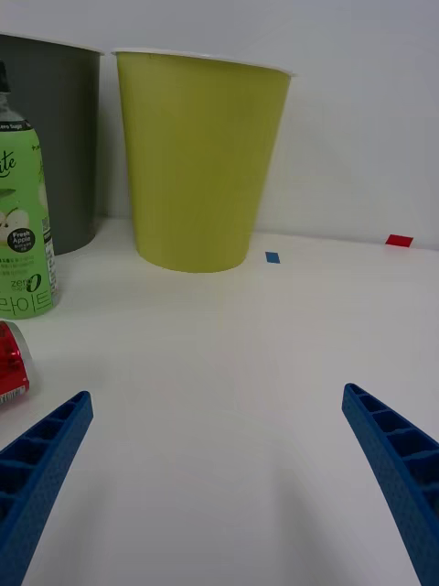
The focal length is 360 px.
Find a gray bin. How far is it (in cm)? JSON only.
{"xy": [56, 138], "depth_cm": 38.0}
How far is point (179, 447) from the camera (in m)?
0.23
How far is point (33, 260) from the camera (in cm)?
31.0
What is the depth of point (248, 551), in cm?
18.2
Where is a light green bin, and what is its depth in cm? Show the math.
Pixel: (201, 160)
Opposite edges: (168, 268), (204, 56)
Size in the image = sqrt((204 - 168)^2 + (268 - 56)^2) = 215 px
Real size: about 22.8 cm
Distance from the camera = focal length * real size / size in the image = 360 * 22.8 / 215 = 38.2 cm
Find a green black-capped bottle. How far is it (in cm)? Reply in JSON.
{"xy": [25, 229], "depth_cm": 29.5}
